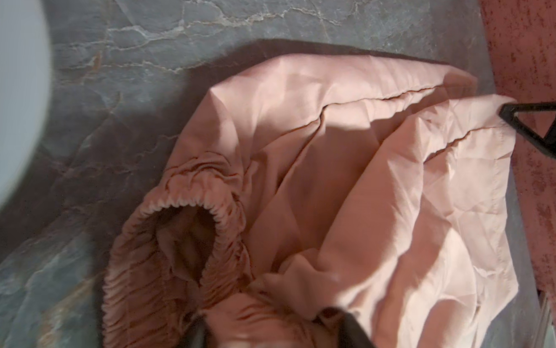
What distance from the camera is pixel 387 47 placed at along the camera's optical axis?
1.105ft

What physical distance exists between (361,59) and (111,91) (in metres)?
0.210

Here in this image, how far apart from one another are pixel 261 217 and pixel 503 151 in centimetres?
38.6

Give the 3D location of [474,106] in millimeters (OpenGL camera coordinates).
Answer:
(240, 78, -350)

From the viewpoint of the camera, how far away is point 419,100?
32.9 cm

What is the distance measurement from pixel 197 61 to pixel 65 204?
10.4 cm

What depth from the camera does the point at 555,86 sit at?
611 millimetres

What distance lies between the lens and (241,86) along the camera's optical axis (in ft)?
0.562

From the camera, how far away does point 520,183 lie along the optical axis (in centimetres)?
69.4

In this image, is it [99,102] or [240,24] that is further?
[240,24]

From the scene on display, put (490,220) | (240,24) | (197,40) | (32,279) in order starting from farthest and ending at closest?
1. (490,220)
2. (240,24)
3. (197,40)
4. (32,279)

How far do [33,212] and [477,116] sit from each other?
1.418 ft

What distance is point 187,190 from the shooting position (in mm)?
123

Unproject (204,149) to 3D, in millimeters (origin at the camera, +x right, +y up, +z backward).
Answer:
(-38, 12, -149)

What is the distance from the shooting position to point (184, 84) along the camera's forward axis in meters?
0.171

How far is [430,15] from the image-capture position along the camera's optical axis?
43.4 cm

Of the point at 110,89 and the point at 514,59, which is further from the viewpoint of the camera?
the point at 514,59

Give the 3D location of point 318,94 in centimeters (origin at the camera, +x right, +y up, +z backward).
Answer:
(3.1, 5.7, -21.6)

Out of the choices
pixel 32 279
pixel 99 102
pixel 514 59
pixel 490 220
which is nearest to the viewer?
pixel 32 279

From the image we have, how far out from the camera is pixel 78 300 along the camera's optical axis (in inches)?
5.06

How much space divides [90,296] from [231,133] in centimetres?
9.9

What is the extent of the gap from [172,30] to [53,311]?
0.487 ft

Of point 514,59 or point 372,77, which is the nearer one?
point 372,77
